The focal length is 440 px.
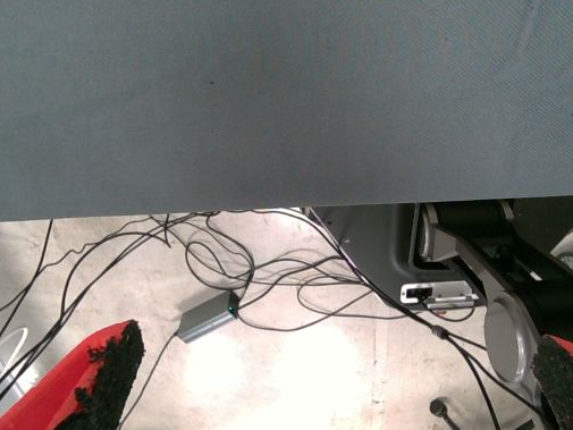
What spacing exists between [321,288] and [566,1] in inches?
50.13

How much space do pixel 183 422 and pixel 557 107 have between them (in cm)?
194.2

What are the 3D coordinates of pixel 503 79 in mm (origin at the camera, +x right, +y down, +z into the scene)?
(93, -58, 188)

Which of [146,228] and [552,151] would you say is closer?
[552,151]

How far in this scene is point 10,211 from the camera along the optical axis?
224mm

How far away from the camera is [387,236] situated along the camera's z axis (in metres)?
0.92

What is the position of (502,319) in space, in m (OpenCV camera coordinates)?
(0.265, 0.128, 0.527)

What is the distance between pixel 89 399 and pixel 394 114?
0.17m

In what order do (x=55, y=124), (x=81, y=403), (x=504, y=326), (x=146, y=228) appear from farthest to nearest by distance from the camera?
(x=146, y=228) → (x=504, y=326) → (x=55, y=124) → (x=81, y=403)

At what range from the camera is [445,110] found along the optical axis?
19.6 centimetres

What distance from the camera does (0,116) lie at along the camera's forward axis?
0.20 meters

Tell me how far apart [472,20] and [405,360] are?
1.58 m

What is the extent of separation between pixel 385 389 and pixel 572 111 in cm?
166.9

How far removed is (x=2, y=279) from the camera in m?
1.40

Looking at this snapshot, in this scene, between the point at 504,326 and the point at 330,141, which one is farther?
the point at 504,326

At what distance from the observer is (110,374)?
8.0cm

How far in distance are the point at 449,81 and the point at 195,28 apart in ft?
0.35

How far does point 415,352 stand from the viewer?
1.56m

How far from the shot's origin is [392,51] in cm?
18.3

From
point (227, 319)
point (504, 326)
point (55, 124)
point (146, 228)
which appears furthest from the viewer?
point (227, 319)

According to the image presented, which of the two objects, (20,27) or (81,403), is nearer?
(81,403)

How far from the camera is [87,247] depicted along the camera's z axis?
4.352 feet

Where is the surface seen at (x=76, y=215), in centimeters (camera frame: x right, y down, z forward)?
(-10.6, 0.0, 22.5)
